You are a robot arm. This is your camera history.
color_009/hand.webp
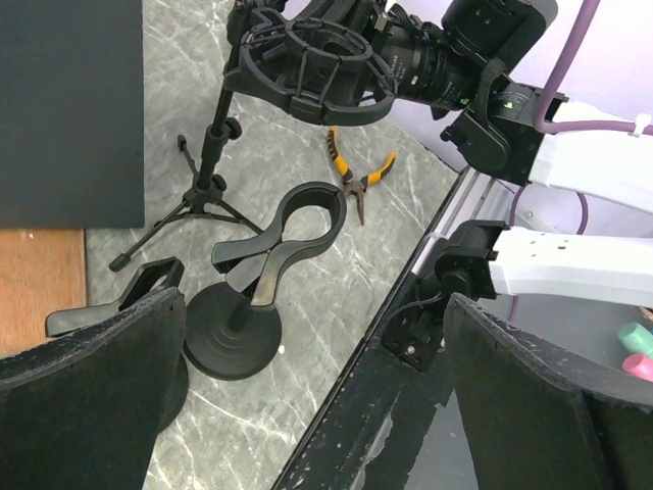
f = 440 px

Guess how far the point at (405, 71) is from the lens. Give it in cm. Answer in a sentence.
From the viewpoint of this photo, the point at (405, 71) is 34.6 centimetres away.
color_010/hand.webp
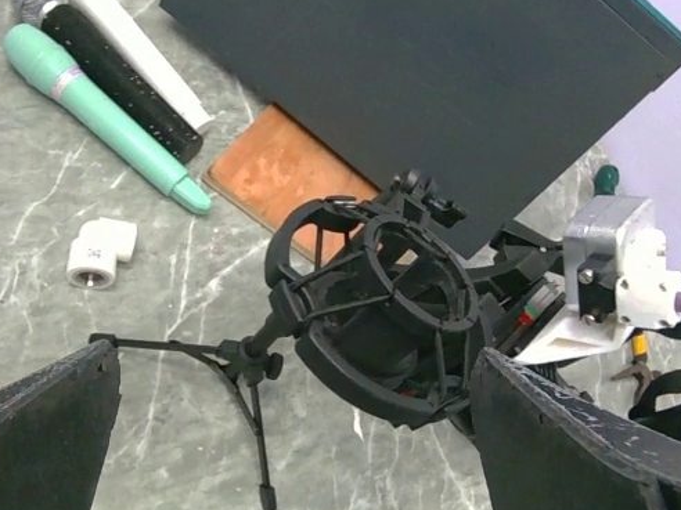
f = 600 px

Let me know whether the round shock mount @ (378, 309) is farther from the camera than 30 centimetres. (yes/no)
No.
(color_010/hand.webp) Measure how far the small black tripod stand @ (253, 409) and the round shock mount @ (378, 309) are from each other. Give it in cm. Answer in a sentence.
The direct distance between the small black tripod stand @ (253, 409) and the round shock mount @ (378, 309) works out to 32.8 centimetres.
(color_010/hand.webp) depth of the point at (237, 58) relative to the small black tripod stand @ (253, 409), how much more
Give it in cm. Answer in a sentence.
Along the optical axis, the point at (237, 58) lies beyond the small black tripod stand @ (253, 409) by 15.4 centimetres.
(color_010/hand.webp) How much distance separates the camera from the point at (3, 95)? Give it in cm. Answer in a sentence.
The camera is separated from the point at (3, 95) by 53.9 centimetres.
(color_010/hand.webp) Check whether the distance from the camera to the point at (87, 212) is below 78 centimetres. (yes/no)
Yes.
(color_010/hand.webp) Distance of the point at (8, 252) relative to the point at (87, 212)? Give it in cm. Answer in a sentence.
The 3D distance between the point at (87, 212) and the point at (8, 252) comes to 7.6 centimetres.
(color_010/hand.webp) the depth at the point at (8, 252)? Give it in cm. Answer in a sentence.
The estimated depth of the point at (8, 252) from the camera is 47.1 centimetres.
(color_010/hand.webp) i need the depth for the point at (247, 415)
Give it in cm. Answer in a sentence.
From the lens, the point at (247, 415) is about 48.9 centimetres away.
